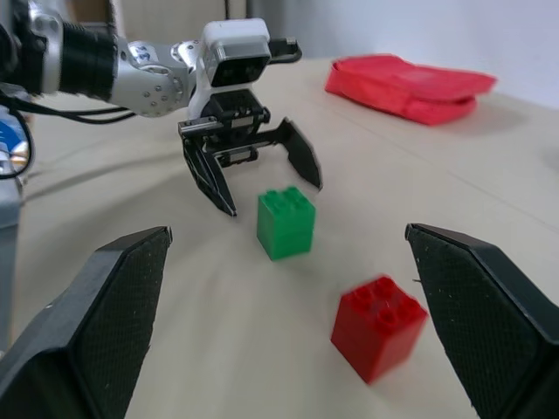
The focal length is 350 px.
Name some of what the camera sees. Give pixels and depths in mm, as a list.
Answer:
- red cube (378, 326): 154 mm

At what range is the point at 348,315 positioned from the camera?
0.548ft

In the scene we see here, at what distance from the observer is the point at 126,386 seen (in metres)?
0.070

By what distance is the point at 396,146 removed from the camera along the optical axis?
41.7cm

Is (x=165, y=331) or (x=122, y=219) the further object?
(x=122, y=219)

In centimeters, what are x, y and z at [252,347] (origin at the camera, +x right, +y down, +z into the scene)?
(-1.1, 7.5, 18.1)

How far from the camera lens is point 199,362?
17.2 cm

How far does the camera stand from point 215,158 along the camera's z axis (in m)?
0.277

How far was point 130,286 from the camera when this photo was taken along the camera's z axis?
0.074m

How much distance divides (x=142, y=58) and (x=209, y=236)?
15.9 cm

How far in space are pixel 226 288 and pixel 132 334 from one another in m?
0.143

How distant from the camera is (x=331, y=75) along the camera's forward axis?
1.945ft

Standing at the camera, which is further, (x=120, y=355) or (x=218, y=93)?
(x=218, y=93)

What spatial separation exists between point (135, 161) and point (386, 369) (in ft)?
0.962

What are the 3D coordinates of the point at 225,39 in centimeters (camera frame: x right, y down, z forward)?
(-3.2, -11.0, 22.8)

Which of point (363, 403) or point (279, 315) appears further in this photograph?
point (279, 315)

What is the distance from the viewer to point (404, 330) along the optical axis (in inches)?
6.11

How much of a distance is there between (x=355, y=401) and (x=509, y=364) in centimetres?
11.6
